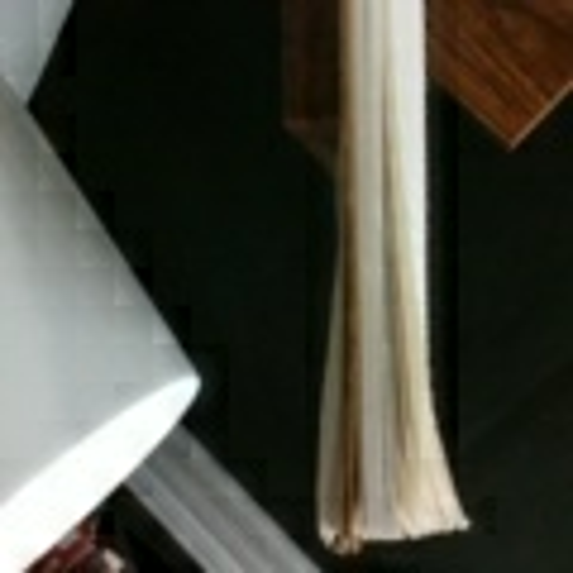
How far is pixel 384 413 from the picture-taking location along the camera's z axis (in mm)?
131

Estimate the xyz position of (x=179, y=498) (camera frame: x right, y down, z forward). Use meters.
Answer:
(-0.087, 0.126, 0.481)

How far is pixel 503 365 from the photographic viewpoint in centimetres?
57.0

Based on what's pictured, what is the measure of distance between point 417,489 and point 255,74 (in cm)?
51.7

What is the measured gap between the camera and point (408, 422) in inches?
5.15

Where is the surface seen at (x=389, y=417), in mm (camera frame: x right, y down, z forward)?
(14, 20, 131)

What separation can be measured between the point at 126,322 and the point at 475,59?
0.162m

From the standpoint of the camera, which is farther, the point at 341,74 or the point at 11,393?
the point at 11,393

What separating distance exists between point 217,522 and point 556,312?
0.289 metres

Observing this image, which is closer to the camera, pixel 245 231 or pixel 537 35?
pixel 537 35

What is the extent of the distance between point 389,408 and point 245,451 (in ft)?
1.960

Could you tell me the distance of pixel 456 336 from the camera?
22.74 inches

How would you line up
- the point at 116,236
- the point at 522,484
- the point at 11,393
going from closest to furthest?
the point at 11,393
the point at 522,484
the point at 116,236

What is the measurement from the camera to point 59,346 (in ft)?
0.732

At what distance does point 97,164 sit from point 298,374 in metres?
0.266

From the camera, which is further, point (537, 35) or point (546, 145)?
point (546, 145)

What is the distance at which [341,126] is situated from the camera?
140mm

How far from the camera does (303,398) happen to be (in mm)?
668

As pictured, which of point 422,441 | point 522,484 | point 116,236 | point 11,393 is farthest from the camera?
point 116,236

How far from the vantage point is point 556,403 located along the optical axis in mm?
566

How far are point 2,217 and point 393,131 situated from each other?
0.467ft

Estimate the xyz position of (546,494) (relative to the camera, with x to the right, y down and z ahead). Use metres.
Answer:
(0.193, 0.151, 0.597)

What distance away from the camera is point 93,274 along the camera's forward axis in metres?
0.245
